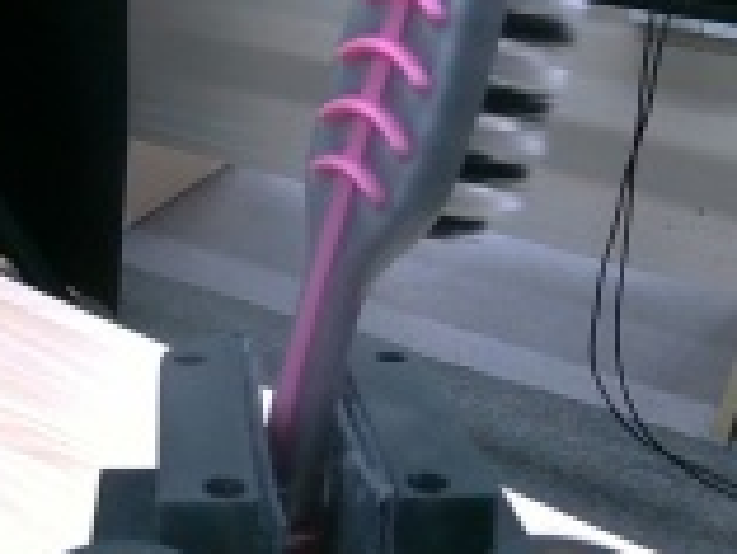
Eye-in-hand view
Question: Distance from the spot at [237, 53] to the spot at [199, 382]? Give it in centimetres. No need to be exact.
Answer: 167 centimetres

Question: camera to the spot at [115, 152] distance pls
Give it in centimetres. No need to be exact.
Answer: 147 centimetres

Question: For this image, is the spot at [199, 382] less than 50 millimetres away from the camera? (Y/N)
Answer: N

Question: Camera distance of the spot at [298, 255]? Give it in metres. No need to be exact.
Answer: 2.04 metres

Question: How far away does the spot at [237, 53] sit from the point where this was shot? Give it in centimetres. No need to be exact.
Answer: 171 centimetres

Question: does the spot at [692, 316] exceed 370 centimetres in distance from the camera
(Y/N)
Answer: N

